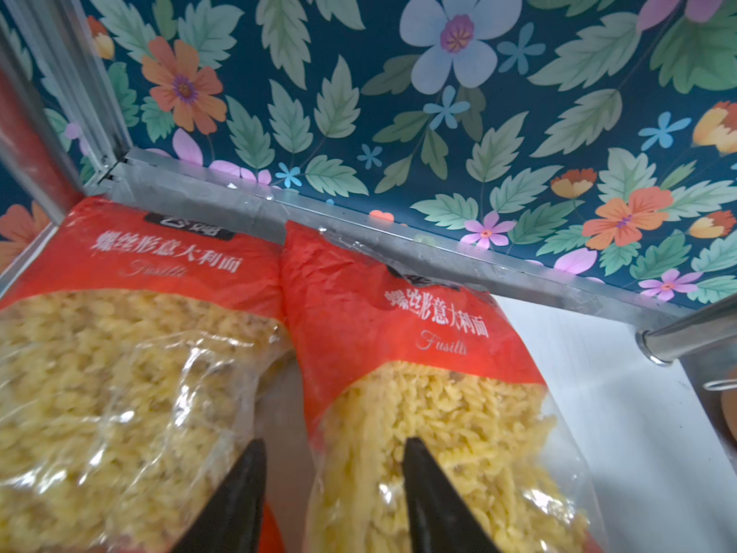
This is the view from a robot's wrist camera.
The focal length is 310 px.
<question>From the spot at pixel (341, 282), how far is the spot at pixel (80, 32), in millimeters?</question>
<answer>About 362 mm apart.</answer>
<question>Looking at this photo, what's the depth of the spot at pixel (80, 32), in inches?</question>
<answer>The depth is 10.6 in.</answer>
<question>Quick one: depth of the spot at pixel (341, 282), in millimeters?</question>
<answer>Approximately 157 mm.</answer>
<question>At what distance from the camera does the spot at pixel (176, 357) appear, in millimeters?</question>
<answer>Looks like 126 mm.</answer>
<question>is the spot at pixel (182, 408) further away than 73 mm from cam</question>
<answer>yes</answer>
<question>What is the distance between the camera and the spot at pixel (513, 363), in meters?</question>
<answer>Its depth is about 0.185 m.</answer>
